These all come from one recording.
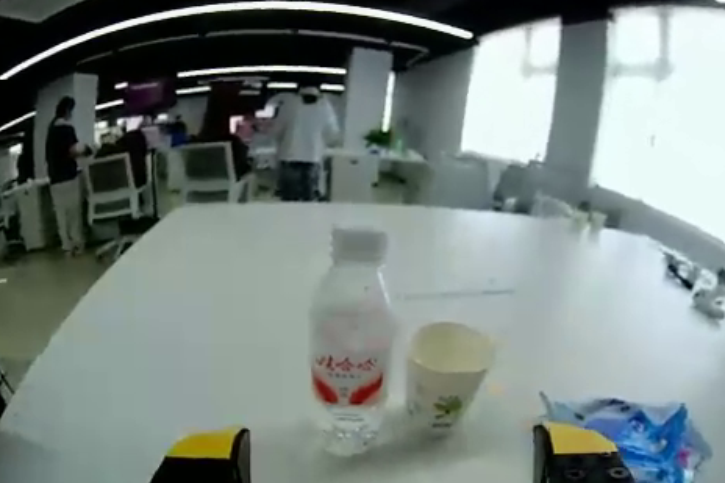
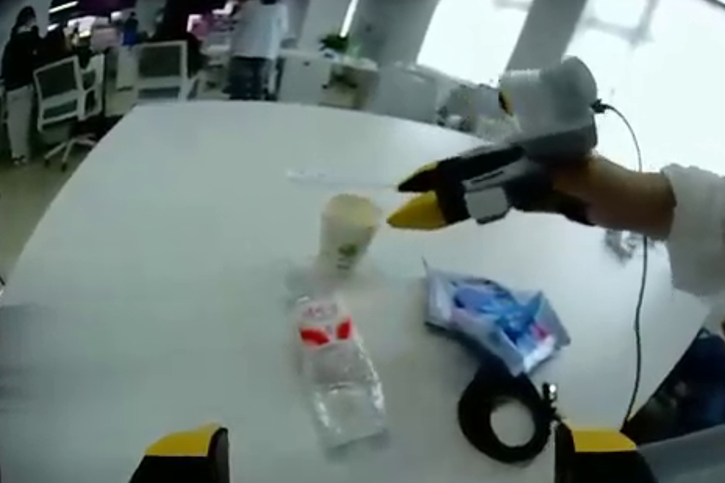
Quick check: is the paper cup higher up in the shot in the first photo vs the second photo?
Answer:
no
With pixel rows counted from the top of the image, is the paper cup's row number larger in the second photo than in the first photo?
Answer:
no
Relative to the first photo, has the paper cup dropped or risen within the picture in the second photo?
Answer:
risen
